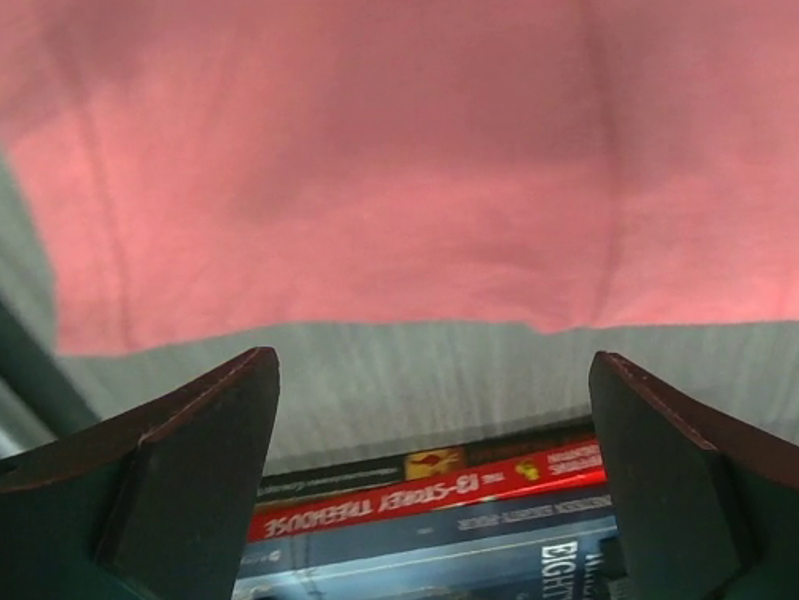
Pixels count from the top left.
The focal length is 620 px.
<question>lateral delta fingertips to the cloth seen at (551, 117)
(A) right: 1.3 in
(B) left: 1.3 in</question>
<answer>A</answer>
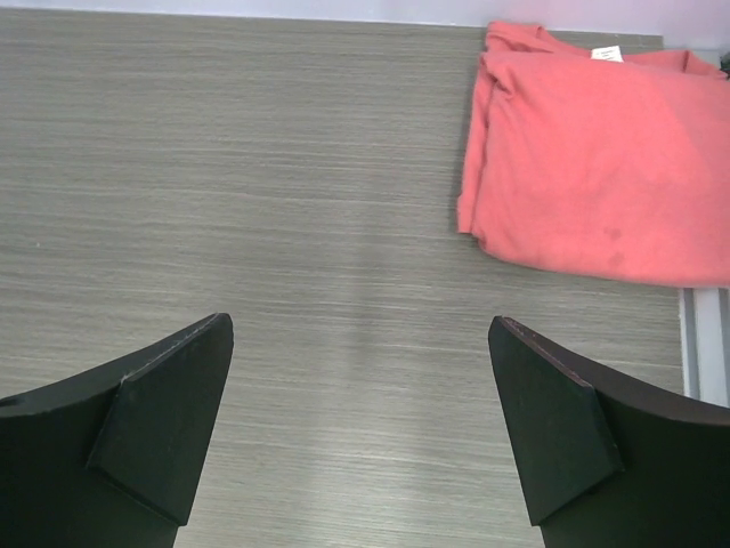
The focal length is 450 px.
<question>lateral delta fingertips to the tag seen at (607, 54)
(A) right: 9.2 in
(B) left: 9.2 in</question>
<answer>A</answer>
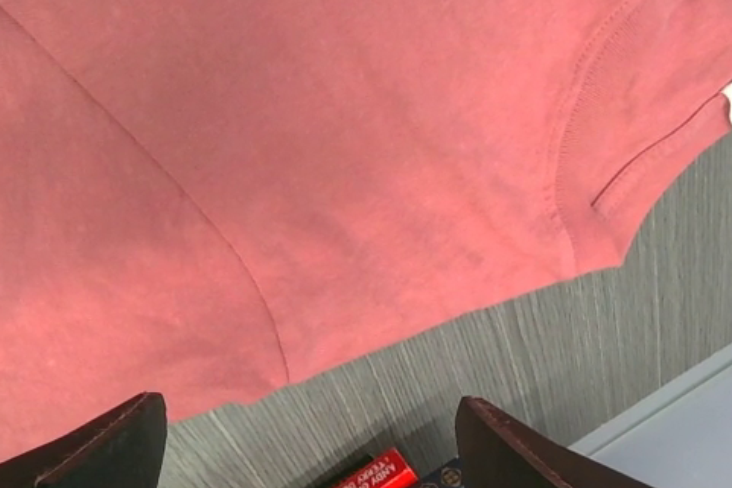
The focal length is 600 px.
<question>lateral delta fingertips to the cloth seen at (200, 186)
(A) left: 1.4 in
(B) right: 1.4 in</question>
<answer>A</answer>
